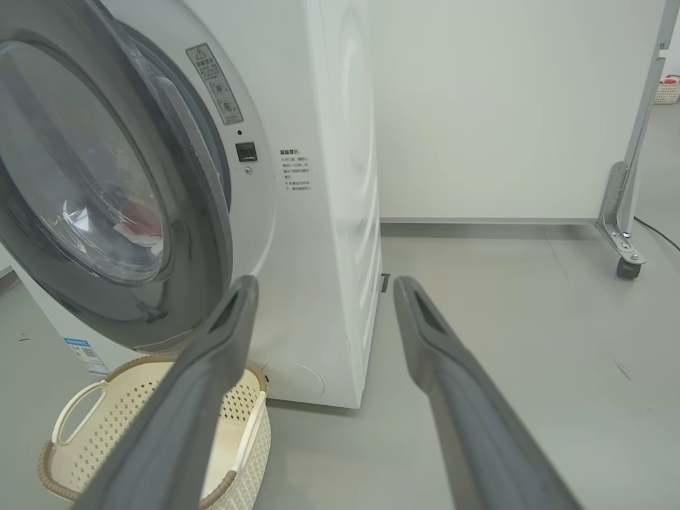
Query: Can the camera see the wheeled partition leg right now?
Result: Yep
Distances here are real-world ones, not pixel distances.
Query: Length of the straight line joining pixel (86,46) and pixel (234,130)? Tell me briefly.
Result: That's roughly 14 cm.
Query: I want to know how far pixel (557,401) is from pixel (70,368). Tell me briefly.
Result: It's about 96 cm.
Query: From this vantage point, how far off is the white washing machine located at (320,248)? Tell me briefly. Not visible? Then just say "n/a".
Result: 40 cm or so.
